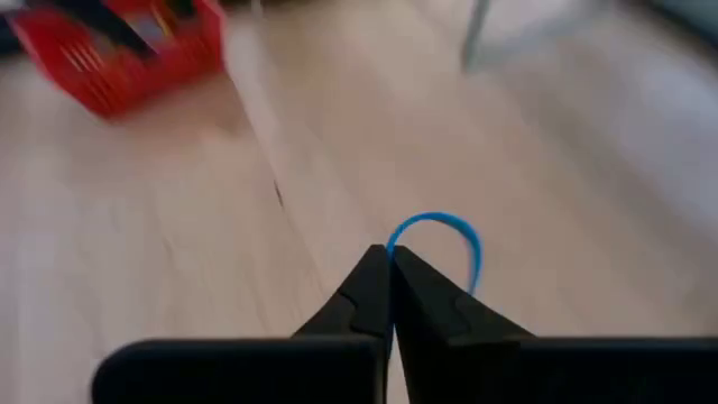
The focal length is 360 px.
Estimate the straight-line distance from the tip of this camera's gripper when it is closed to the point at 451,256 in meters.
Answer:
0.160

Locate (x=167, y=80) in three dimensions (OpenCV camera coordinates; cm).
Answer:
(-17.8, -11.3, 34.0)

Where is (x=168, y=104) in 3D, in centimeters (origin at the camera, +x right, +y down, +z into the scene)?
(-17.7, -9.0, 34.0)

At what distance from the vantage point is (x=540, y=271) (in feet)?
0.826

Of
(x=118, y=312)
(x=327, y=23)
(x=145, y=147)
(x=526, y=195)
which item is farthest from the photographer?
(x=327, y=23)

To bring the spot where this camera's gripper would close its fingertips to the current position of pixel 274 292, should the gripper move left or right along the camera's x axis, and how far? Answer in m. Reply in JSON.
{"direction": "left", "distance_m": 0.066}

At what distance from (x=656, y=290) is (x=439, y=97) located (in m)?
0.227

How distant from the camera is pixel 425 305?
69 mm

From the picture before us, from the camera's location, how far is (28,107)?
33.7cm

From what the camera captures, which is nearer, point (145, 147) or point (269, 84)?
point (145, 147)

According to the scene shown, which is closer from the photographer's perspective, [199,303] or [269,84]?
[199,303]

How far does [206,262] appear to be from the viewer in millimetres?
254

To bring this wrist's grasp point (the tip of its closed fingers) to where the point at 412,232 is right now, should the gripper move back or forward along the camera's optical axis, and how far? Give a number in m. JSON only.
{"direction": "forward", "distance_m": 0.159}

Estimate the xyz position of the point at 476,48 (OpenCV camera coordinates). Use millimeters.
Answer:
(120, -153, 367)

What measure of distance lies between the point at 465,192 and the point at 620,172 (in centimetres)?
13.5

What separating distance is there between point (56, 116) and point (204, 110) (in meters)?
0.135

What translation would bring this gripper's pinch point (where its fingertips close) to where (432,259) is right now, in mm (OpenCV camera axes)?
(42, 23, 147)

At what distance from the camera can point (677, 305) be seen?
9.40 inches

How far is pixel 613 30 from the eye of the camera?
1.345ft

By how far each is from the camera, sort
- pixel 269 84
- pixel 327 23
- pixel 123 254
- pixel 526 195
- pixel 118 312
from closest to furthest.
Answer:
pixel 118 312 < pixel 123 254 < pixel 526 195 < pixel 269 84 < pixel 327 23

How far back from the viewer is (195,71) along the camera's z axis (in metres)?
0.353

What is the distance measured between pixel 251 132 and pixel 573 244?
272mm

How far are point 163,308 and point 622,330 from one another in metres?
0.295

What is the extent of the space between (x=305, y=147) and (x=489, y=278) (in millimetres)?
178

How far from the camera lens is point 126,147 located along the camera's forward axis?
0.311 m

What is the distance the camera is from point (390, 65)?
0.373 metres
